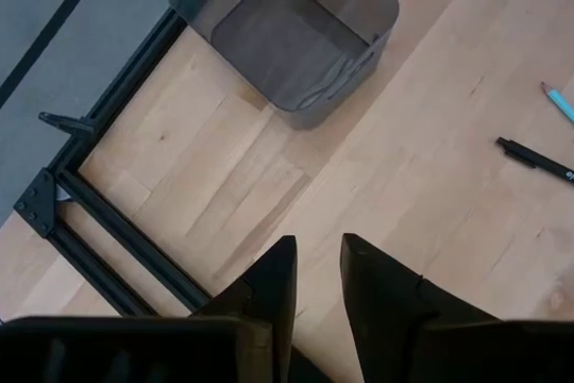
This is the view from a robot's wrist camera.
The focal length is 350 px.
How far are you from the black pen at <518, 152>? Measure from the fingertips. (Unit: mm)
Looks like 306 millimeters.
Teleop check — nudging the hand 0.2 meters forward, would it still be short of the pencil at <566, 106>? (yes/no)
Yes
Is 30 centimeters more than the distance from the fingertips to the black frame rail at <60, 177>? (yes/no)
No
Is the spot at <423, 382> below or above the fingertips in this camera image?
The spot at <423, 382> appears below the fingertips in the camera image.
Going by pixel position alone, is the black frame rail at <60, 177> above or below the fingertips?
In the frame, the black frame rail at <60, 177> is above the fingertips.
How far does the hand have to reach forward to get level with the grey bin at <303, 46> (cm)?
32.0 centimeters more.
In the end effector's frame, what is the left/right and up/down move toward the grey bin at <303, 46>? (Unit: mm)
You'd move 13 millimeters right and 80 millimeters up.
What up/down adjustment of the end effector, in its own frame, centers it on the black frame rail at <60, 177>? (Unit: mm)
You'd move 61 millimeters down.
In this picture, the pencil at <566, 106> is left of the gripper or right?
Going by the photo, right.
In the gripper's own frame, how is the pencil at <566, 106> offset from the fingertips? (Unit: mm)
Move 259 millimeters right, 24 millimeters up and 236 millimeters forward.
